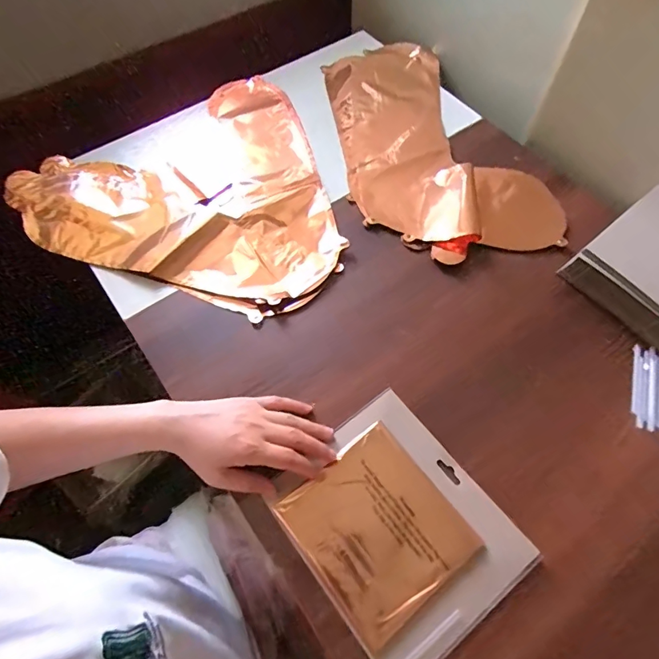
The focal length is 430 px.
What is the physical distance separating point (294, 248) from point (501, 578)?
0.40 metres

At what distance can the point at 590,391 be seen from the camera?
0.44 m

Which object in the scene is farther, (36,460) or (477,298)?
(477,298)

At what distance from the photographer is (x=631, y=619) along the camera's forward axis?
0.34 m

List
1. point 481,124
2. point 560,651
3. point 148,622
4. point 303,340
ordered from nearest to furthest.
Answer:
1. point 148,622
2. point 560,651
3. point 303,340
4. point 481,124

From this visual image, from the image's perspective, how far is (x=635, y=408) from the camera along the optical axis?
0.43 meters

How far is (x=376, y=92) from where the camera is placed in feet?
2.25

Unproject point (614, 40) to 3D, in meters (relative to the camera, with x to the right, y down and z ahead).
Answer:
(0.331, -0.335, 0.501)

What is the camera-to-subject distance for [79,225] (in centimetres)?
52.6

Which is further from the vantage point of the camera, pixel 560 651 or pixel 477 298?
pixel 477 298

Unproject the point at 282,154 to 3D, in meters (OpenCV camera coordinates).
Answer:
(-0.066, -0.244, 0.606)

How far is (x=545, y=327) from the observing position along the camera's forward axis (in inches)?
18.67

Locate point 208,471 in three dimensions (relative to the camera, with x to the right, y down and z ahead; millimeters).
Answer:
(-106, 124, 372)

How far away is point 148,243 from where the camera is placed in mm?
524

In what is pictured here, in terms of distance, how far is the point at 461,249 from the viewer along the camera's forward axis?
514mm

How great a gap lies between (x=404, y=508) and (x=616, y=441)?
224 millimetres

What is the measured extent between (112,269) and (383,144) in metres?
0.40

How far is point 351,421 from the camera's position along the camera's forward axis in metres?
0.42

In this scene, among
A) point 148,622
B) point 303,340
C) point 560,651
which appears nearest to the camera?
point 148,622

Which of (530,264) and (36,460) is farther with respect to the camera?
(530,264)

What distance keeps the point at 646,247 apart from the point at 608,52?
0.24m

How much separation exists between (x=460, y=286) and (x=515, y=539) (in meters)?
0.27

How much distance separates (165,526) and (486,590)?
408mm
